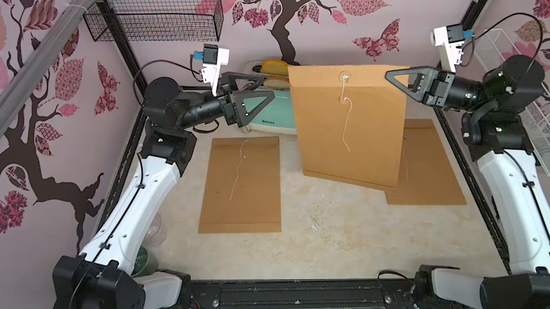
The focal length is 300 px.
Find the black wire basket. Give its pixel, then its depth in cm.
(189, 8), 95.1 cm
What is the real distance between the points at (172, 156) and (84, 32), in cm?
58.0
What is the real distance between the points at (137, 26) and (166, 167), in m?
0.628
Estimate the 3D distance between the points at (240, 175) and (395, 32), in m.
0.745
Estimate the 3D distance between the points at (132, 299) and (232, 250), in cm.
43.5
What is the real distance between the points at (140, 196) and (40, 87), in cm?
47.8
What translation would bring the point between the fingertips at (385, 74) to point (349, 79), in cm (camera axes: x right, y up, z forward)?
-6.3, -0.7, 2.3
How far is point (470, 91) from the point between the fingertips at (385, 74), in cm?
14.4
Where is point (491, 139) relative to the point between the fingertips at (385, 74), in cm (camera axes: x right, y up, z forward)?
14.0, -11.8, -8.6
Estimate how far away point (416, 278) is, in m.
0.691
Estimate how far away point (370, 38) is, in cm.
110.9
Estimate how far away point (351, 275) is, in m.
0.788
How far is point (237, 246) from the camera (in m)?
0.845
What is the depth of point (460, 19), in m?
1.041
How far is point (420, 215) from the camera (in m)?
0.900
